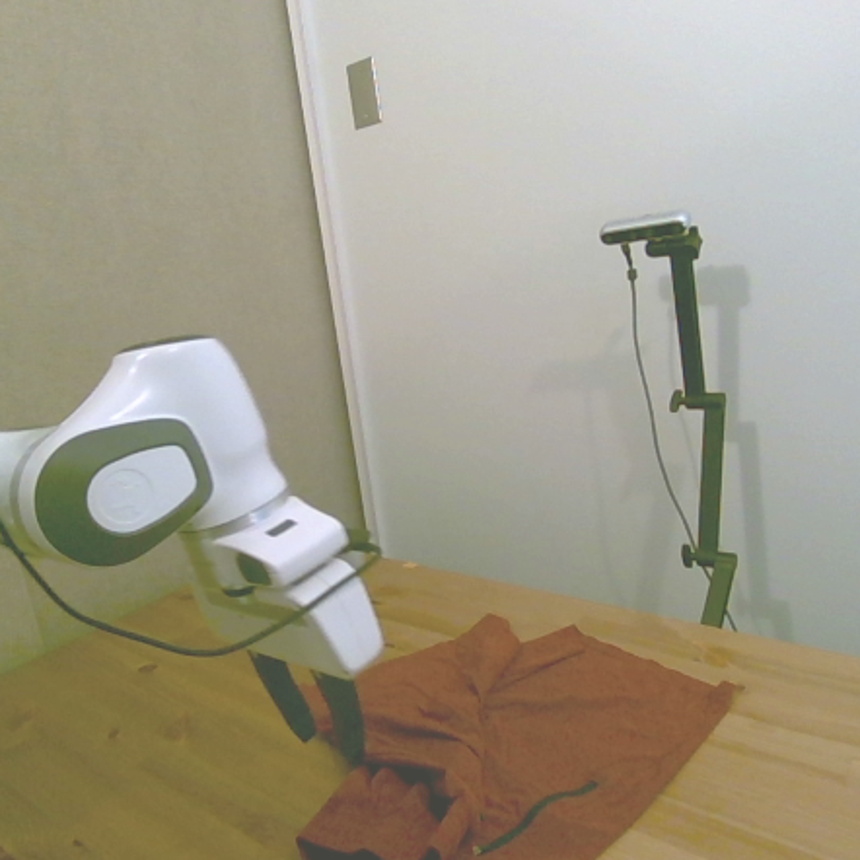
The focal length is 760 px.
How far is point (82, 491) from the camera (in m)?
0.45
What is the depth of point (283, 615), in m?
0.55
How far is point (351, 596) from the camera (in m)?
0.52
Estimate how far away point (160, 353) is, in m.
0.50
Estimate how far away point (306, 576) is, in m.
0.51
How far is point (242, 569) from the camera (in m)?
0.52
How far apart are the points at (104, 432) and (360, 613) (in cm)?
20.3
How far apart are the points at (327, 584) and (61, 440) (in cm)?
18.9
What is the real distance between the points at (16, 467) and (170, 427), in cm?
10.0
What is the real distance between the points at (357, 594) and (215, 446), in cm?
13.9
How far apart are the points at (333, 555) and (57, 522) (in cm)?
17.4
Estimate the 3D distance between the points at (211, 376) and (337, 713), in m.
0.27
